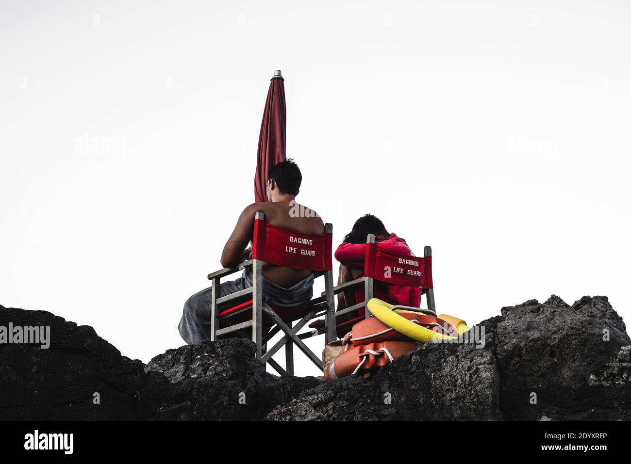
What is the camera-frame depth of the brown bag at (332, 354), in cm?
412.9
